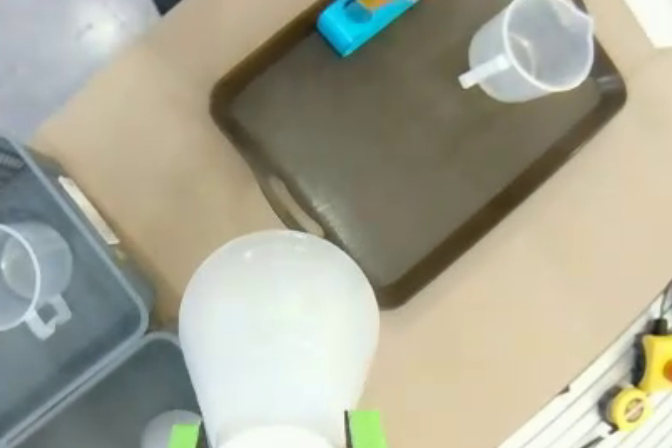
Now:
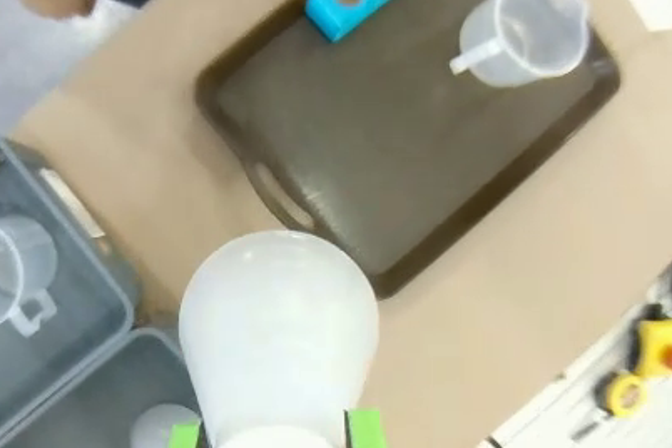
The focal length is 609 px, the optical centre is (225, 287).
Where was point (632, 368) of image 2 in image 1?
[637, 382]
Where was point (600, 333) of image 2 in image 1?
[605, 347]
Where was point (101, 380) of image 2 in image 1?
[112, 385]
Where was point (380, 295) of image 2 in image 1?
[384, 302]
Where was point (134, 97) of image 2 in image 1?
[150, 108]
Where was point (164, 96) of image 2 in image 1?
[179, 107]
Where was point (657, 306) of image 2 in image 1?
[661, 321]
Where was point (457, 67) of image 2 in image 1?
[466, 82]
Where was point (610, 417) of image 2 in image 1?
[615, 431]
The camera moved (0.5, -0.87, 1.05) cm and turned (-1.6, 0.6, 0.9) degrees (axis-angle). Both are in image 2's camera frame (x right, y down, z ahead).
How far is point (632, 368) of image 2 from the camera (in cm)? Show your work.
In image 1: (637, 382)
Lens distortion: too large to triangulate
Depth by eye ≈ 74.9 cm
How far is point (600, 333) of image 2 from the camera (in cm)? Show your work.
In image 1: (605, 347)
Lens distortion: too large to triangulate
Depth by eye ≈ 61.1 cm
